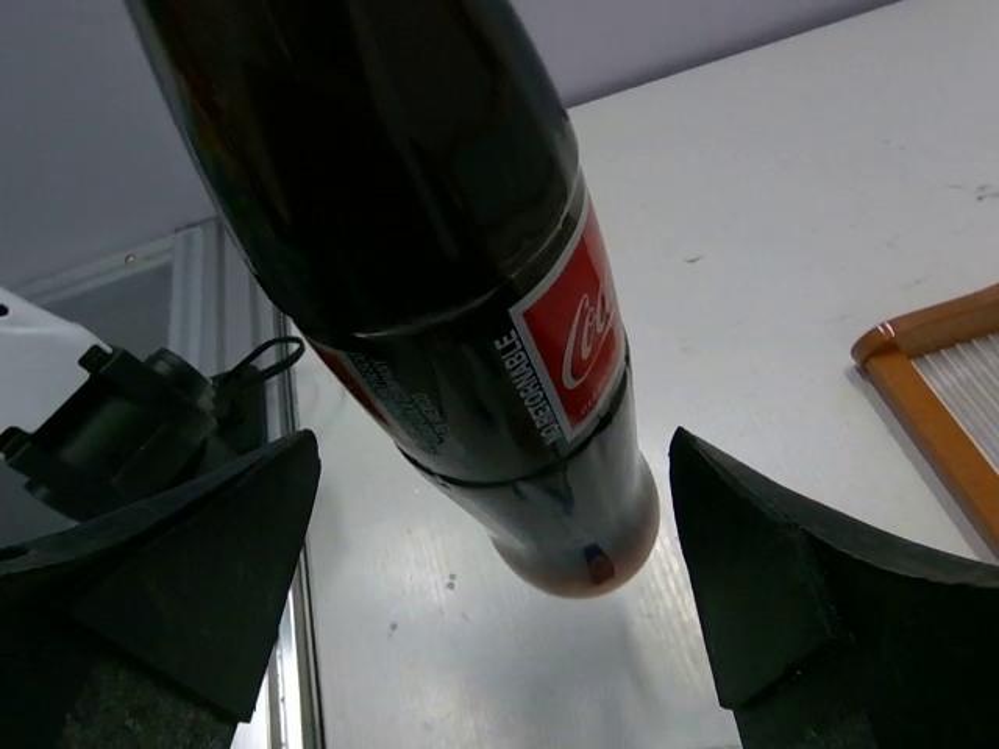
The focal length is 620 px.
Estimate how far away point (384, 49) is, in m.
0.071
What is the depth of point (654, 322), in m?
0.429
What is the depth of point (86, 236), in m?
0.549
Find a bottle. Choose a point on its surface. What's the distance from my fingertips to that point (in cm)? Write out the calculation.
Where the fingertips would meet: at (490, 448), depth: about 14.9 cm
Bottle: at (383, 144), depth: about 7.6 cm
Forward = object depth - fingertip depth = 7.6 - 14.9 = -7.3 cm
Right of the fingertips: about -1.1 cm
Down from the fingertips: about -4.7 cm
Distance = sqrt(forward^2 + right^2 + down^2) = sqrt((-7.3)^2 + (-1.1)^2 + (-4.7)^2) = 8.8 cm
